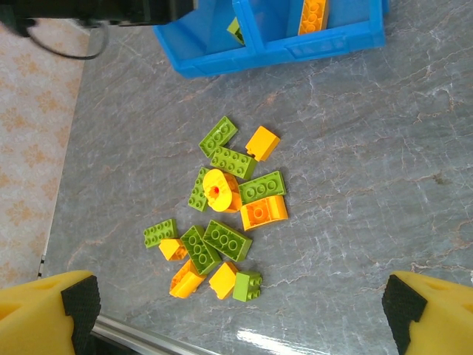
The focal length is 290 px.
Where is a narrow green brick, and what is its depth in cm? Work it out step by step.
Location: (205, 258)
Opposite edges: (188, 230), (212, 269)
Apparent span = √((212 − 188)² + (269 − 230)²) = 46 px
Physical span ≈ 6.9 cm
Depth = focal length × physical span / apparent span = 290 × 6.9 / 46 = 43.5 cm
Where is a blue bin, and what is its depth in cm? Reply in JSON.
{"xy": [197, 44], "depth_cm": 49.1}
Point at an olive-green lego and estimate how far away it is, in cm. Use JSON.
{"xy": [165, 229], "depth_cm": 46.5}
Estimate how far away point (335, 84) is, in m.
0.379
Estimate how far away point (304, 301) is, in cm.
34.2
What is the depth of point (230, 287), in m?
0.378
